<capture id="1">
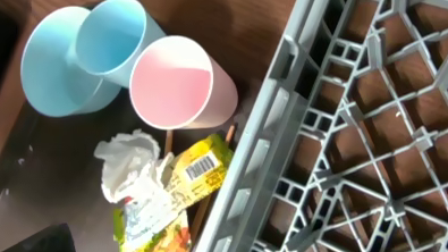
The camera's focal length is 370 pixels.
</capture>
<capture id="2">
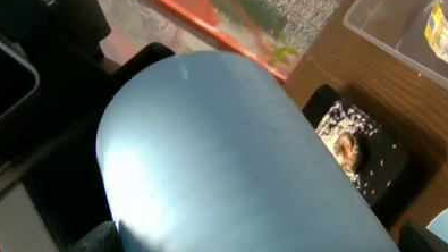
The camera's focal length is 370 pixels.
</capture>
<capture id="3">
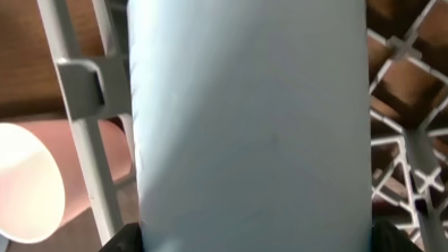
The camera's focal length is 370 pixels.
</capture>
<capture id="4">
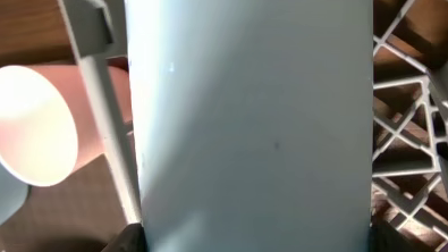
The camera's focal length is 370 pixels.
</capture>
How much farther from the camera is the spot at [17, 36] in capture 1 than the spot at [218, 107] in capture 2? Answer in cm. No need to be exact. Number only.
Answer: 41
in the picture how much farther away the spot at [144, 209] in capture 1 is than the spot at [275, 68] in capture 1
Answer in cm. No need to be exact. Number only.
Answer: 8
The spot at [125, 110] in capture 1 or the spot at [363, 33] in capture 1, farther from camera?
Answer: spot at [125, 110] in capture 1
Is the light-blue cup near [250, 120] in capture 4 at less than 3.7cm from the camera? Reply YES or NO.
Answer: NO
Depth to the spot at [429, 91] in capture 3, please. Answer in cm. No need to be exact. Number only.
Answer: 21
